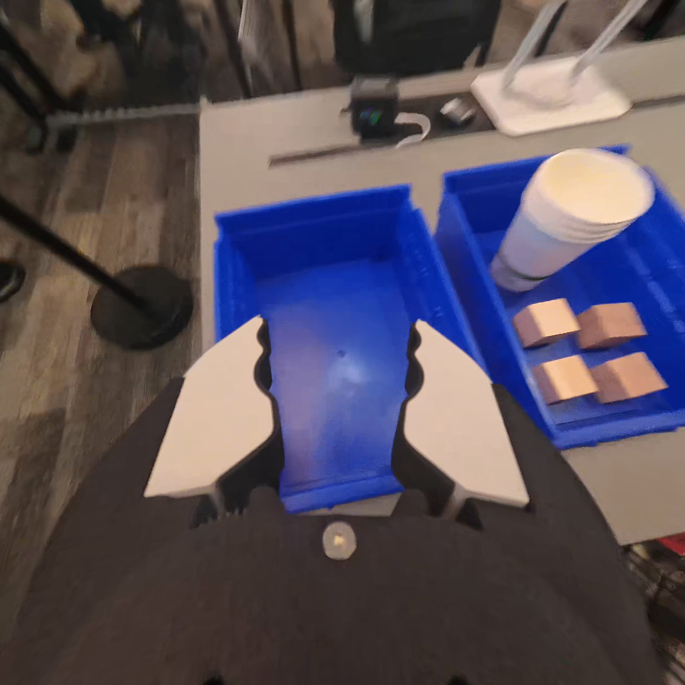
Is the empty blue bin @ (315,214) nearer to the camera than pixel (316,274), or the other way round? Use a full sentence.
Out of pixel (316,274) and the empty blue bin @ (315,214), closest to the camera is the empty blue bin @ (315,214).
Is pixel (79,315) nearer to the camera than pixel (480,528), or the other way round? Use a full sentence.
Out of pixel (480,528) and pixel (79,315), closest to the camera is pixel (480,528).
Is pixel (29,385) nearer to the camera than pixel (268,263), or the other way round? Use a full sentence.
Out of pixel (268,263) and pixel (29,385), closest to the camera is pixel (268,263).
Is pixel (132,442) nearer to the camera than pixel (29,455), or the other way round? Use a full sentence.
Out of pixel (29,455) and pixel (132,442), closest to the camera is pixel (132,442).
